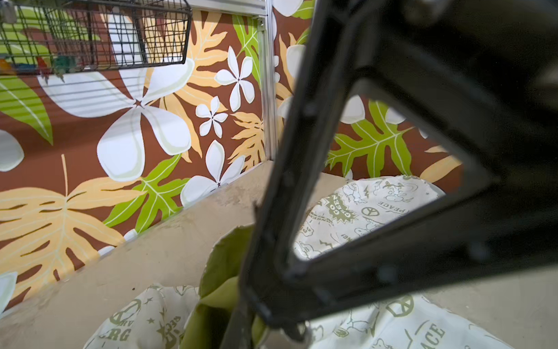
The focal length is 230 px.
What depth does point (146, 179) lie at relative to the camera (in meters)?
0.443

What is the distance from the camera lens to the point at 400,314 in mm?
261

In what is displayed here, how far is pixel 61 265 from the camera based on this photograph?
0.352 meters

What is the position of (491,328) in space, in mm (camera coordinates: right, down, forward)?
(226, 153, 267)

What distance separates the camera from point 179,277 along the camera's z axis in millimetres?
328

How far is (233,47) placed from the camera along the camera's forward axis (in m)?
0.563

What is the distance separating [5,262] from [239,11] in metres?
0.599

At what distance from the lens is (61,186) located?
0.333 meters

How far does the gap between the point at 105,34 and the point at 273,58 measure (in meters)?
0.425

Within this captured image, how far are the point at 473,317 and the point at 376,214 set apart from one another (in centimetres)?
18.7

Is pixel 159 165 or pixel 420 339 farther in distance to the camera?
pixel 159 165

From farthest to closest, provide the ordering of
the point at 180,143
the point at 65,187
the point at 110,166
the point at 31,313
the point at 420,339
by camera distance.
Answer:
the point at 180,143 > the point at 110,166 > the point at 65,187 > the point at 31,313 > the point at 420,339

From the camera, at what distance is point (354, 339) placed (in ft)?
0.811

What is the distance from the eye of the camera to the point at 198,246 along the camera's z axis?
15.08 inches

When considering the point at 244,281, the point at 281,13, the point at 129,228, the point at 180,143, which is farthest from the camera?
the point at 281,13

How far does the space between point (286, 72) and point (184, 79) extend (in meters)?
0.297

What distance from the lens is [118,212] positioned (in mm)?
411

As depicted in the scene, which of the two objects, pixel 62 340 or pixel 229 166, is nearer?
pixel 62 340

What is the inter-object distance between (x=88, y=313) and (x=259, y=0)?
691 millimetres

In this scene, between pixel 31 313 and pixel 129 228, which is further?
pixel 129 228

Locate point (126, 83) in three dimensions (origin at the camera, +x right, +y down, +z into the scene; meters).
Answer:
(-0.270, -0.151, 0.380)

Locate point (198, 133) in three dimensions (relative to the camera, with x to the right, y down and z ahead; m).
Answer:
(-0.191, -0.090, 0.527)

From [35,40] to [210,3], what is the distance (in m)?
0.304
